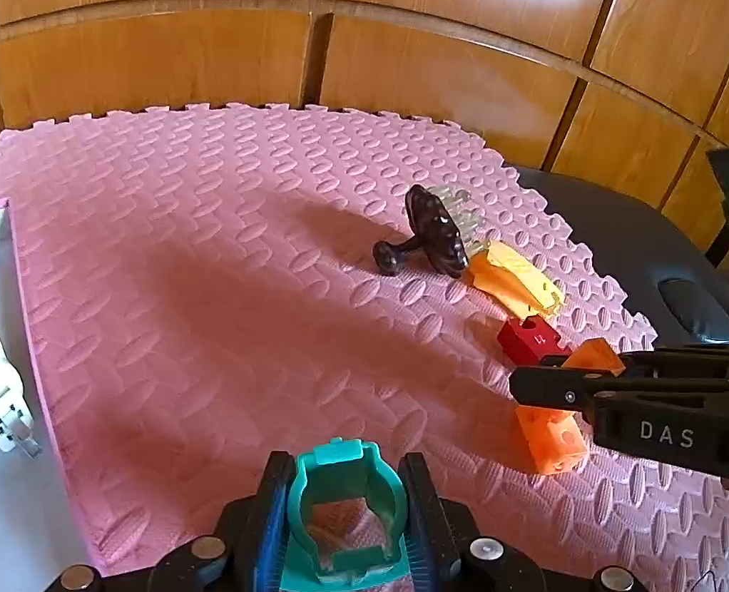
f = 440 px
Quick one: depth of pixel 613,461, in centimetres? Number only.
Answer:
20.8
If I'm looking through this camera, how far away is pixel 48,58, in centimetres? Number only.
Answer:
33.7
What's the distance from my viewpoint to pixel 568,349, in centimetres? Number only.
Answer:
24.6
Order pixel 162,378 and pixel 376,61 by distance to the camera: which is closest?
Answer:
pixel 162,378
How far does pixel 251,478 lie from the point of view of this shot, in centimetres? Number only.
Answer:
16.4
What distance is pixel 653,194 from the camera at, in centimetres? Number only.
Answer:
76.1
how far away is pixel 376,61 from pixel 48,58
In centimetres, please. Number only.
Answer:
38.1
